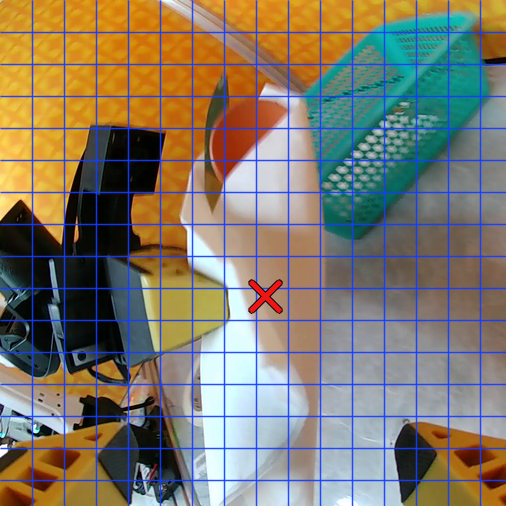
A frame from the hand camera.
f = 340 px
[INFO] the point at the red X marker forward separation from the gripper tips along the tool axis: 5.0 centimeters
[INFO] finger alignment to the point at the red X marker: 0.0 centimeters left / 1.9 centimeters up
